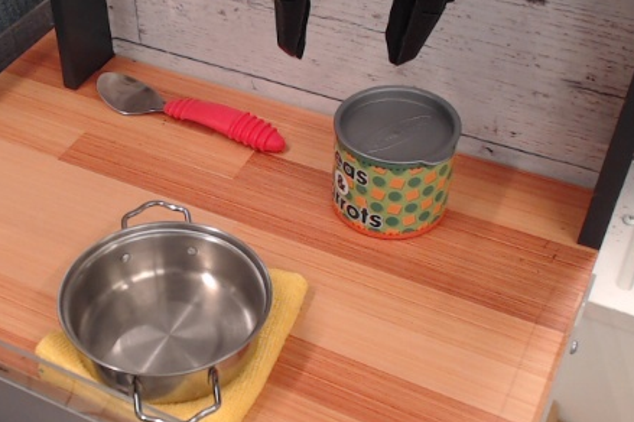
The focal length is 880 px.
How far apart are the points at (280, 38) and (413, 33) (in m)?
0.063
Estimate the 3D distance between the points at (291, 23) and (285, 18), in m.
0.004
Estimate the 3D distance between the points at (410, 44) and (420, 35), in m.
0.007
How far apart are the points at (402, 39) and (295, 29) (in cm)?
5.3
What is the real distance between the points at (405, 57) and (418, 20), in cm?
2.3
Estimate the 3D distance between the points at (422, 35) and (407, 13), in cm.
1.2
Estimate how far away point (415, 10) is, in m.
0.403
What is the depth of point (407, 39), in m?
0.418
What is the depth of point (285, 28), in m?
0.412
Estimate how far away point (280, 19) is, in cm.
40.9
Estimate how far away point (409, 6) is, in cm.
41.7
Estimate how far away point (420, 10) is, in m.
0.403
